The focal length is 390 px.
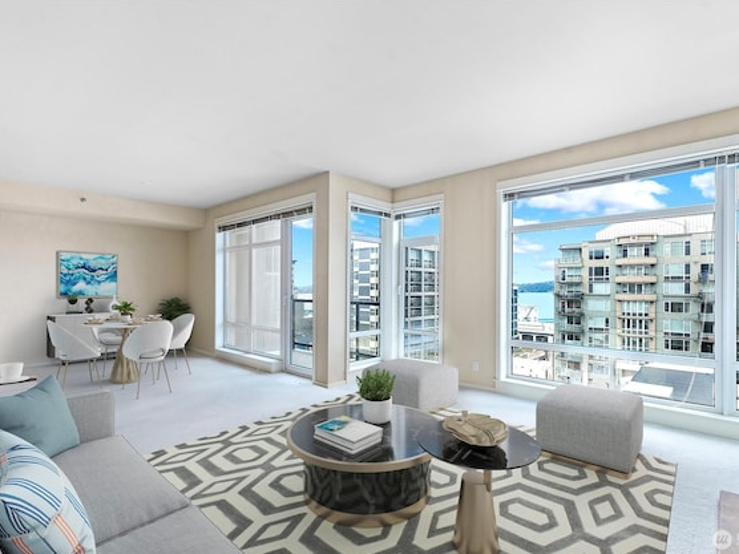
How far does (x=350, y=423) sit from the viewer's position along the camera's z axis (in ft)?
7.15

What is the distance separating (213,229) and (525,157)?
4.97 m

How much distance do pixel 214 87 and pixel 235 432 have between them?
2.56m

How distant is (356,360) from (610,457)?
123 inches

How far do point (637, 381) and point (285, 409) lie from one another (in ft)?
10.7

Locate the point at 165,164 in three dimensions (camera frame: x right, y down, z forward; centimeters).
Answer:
(-222, -124, 443)

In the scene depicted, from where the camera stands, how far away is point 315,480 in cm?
205

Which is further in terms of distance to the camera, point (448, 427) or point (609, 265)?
point (609, 265)

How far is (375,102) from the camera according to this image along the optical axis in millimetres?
2900

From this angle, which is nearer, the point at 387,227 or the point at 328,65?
the point at 328,65

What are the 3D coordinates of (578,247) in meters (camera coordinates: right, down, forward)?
(2.09, -0.29, 3.84)

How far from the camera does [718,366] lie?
305 centimetres

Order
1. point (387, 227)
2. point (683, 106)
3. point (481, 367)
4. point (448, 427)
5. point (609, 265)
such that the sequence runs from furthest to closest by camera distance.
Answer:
point (387, 227) → point (481, 367) → point (609, 265) → point (683, 106) → point (448, 427)

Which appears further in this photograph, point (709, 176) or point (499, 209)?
point (499, 209)

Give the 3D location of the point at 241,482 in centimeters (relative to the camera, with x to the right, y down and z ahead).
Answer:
(-75, 122, 237)

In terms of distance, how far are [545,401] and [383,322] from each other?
282cm

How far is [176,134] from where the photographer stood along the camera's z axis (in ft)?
11.8

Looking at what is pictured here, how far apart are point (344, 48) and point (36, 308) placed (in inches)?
245

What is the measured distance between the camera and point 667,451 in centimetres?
270

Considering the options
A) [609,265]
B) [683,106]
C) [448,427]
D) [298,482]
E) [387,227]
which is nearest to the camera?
[448,427]

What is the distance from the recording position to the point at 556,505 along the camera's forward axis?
6.74 feet

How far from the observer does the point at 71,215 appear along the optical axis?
5.97m

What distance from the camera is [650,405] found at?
330cm
